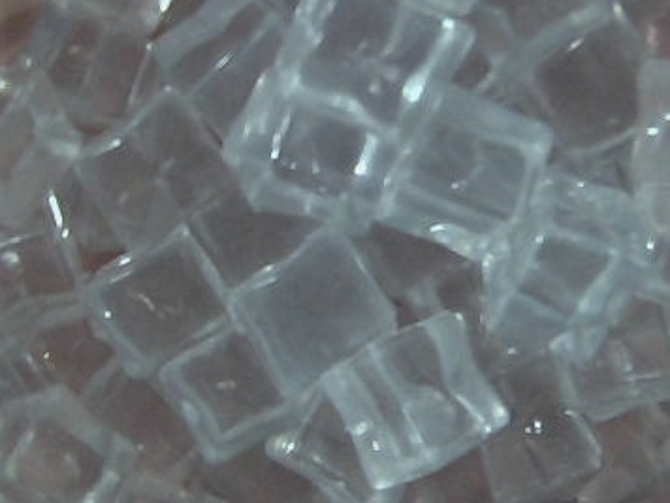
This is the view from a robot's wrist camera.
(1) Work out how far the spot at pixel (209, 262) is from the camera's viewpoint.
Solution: I'd estimate 16.0cm.
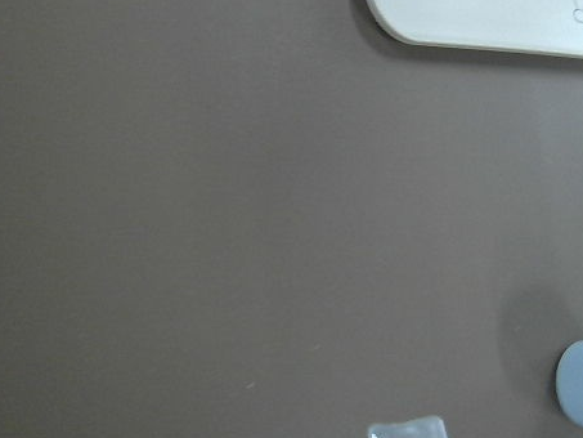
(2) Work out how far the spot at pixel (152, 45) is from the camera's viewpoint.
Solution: I'd estimate 31.4cm.
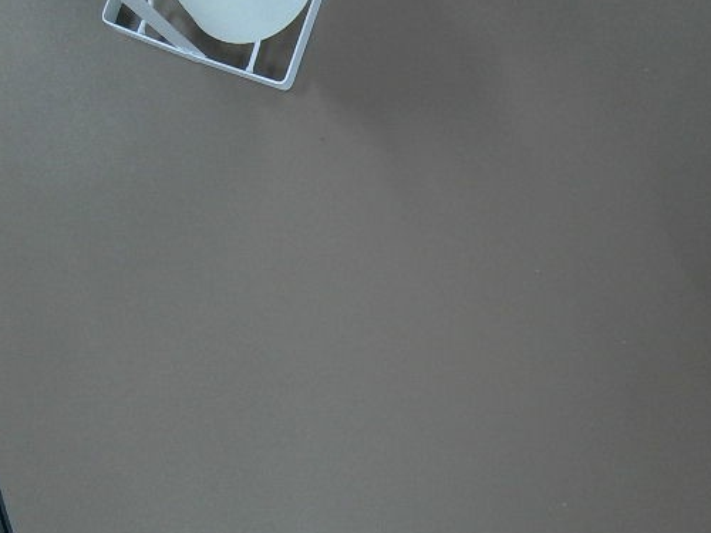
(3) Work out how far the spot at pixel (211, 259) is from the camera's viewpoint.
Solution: I'd estimate 43.8cm.
